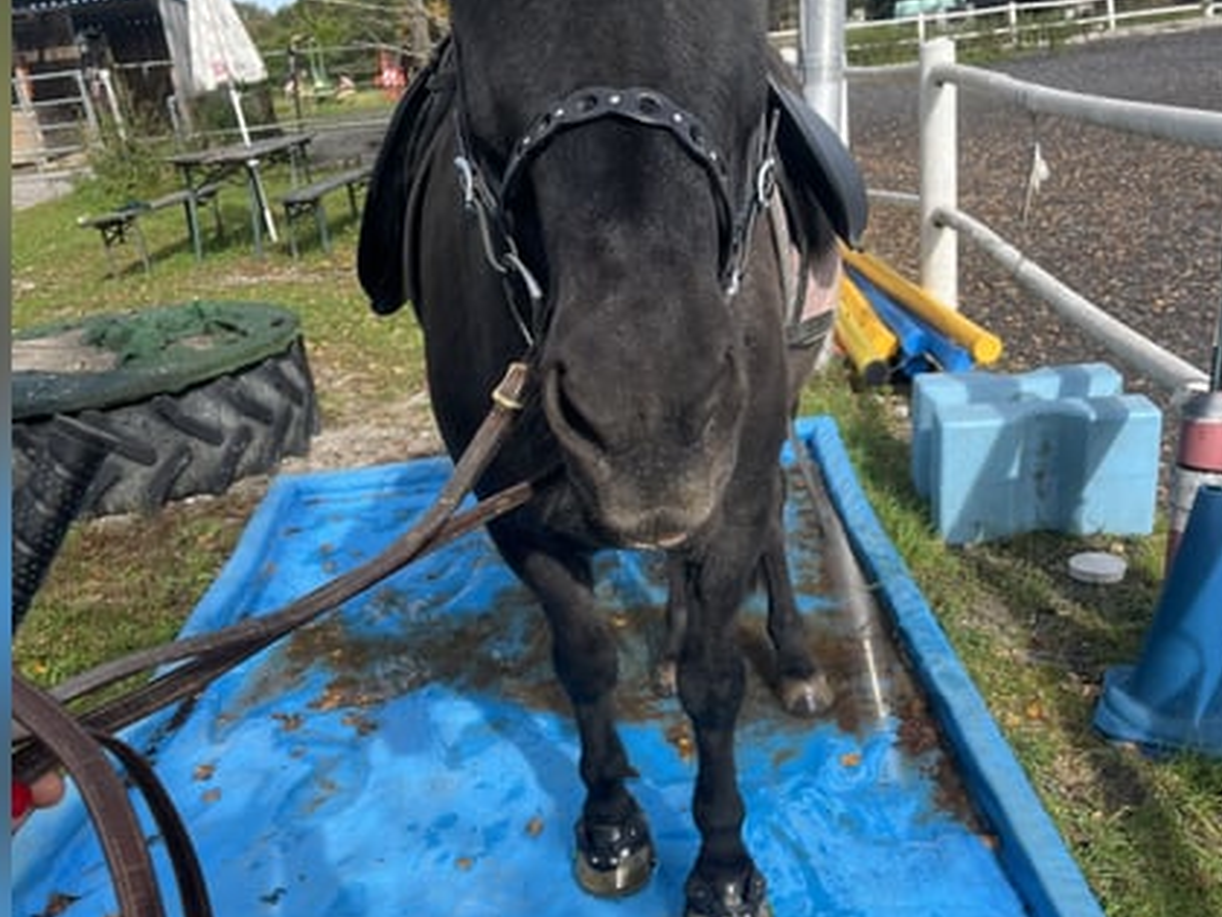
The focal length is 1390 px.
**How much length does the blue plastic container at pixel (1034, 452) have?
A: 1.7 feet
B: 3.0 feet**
A

